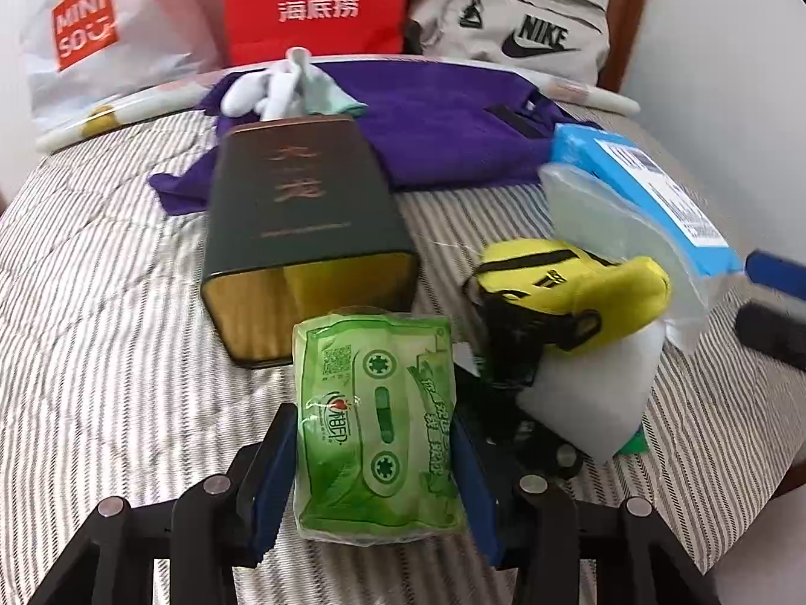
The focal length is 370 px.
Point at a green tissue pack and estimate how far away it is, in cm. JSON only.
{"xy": [380, 383], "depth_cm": 10.8}
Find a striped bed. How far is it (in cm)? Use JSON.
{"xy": [78, 323], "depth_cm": 16.8}
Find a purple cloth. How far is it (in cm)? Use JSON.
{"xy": [441, 123], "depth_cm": 31.0}
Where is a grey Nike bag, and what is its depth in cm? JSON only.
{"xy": [519, 26], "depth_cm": 36.2}
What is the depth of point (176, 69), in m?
0.306
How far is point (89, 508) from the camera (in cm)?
11.3
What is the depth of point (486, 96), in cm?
35.7
